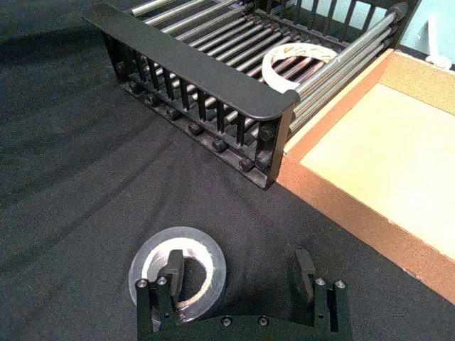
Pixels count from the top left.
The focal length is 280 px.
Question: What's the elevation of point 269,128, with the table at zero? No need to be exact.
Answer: 7 cm

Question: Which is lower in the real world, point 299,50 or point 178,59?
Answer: Point 299,50

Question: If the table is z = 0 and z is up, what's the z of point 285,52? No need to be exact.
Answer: 2 cm

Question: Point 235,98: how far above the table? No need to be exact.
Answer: 9 cm

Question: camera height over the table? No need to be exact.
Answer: 19 cm

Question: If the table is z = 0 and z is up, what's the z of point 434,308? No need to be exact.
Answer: 0 cm

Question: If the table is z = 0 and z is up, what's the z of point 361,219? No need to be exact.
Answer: 2 cm

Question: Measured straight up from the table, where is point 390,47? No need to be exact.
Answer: 4 cm

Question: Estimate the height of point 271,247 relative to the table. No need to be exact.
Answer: 0 cm

